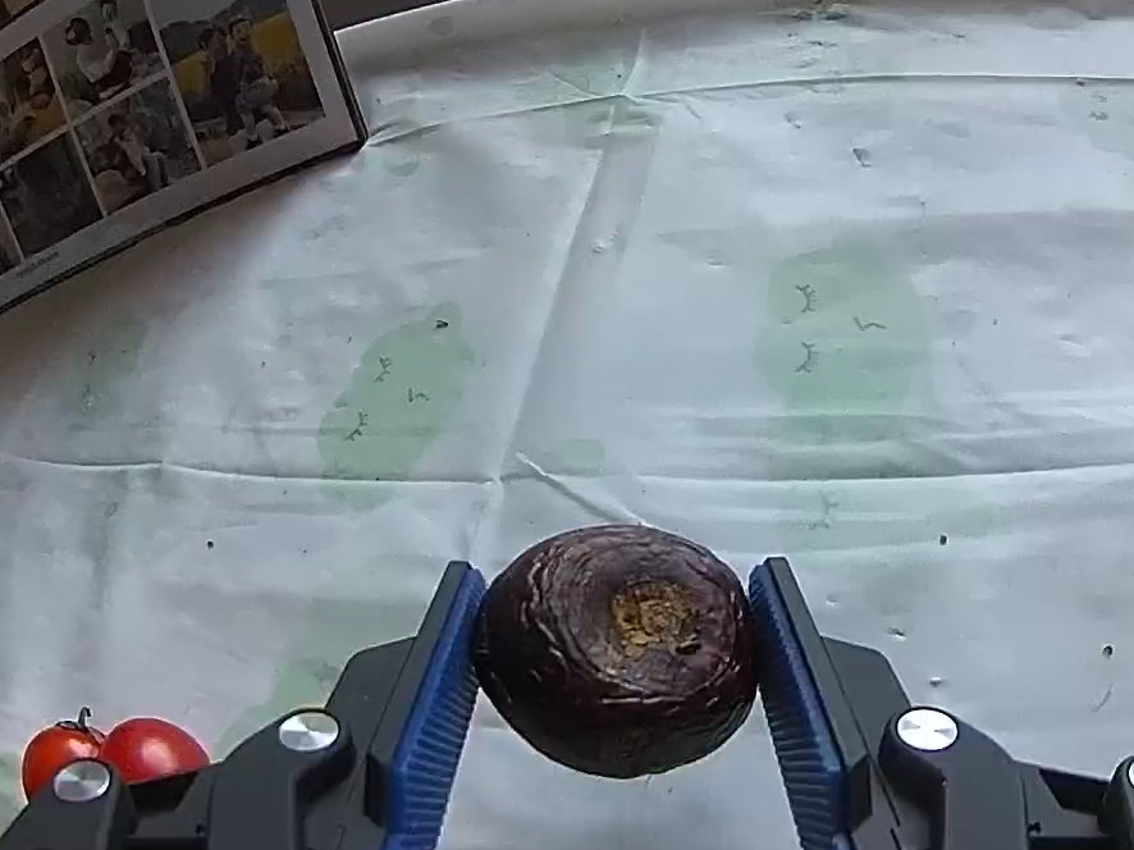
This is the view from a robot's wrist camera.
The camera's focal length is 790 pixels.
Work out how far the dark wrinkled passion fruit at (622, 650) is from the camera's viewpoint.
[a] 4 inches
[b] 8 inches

[a]

